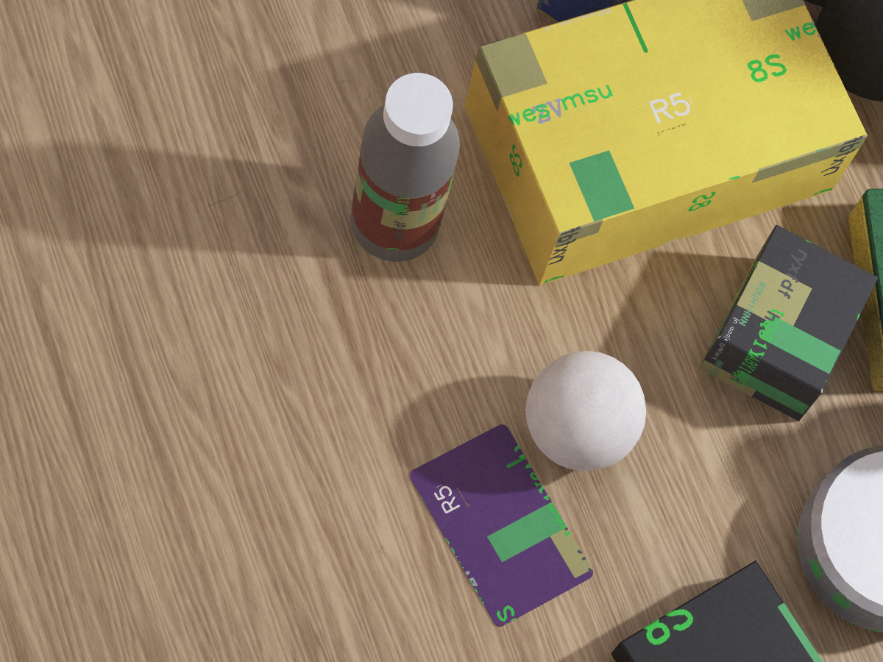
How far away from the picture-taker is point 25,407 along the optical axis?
1084mm

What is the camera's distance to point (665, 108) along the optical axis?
1.097 metres

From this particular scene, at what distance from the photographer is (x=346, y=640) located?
1.061 metres

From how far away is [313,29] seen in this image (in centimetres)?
116.8

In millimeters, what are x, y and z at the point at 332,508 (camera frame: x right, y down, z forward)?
(-52, 84, 1082)

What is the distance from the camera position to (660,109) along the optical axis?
109.7cm

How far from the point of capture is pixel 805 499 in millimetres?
1107

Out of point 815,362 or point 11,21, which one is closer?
point 815,362

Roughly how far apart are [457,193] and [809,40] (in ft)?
0.618

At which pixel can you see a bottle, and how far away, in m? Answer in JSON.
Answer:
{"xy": [405, 169], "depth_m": 1.034}

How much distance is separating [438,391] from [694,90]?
191 millimetres

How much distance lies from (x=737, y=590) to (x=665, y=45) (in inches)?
10.43

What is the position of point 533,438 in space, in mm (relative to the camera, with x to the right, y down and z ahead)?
(43, 51, 1076)

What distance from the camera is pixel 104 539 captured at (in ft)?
3.496

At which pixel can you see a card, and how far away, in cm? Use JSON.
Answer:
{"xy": [501, 524], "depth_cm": 108.6}

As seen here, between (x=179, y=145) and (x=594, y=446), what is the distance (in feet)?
0.857

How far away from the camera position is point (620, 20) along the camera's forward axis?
43.74 inches

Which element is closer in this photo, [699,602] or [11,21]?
[699,602]
